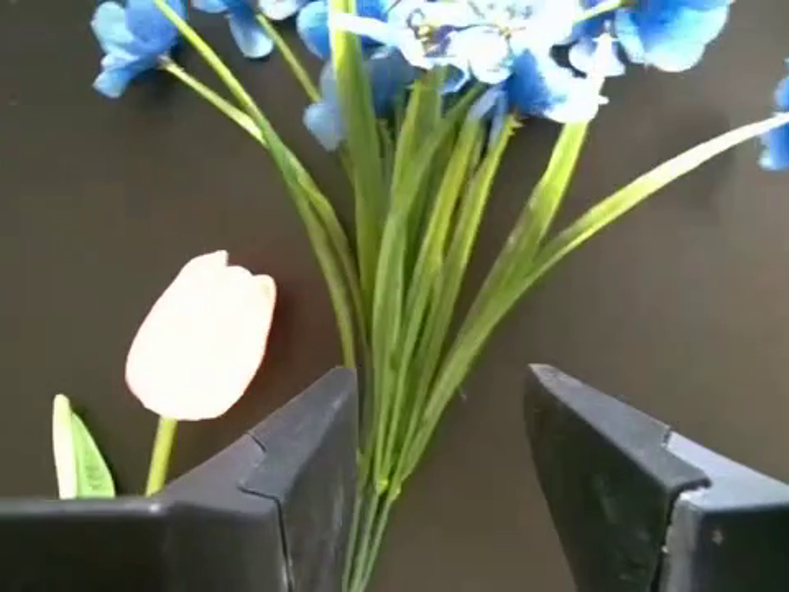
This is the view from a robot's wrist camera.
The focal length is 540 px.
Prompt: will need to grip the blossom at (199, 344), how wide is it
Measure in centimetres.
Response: 3.2 centimetres

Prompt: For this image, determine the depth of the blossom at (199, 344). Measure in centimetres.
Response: Approximately 14.2 centimetres.

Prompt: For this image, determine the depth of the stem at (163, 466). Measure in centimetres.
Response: Roughly 16.3 centimetres from the viewpoint.

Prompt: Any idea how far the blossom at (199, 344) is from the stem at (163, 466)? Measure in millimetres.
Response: My estimate is 48 millimetres.

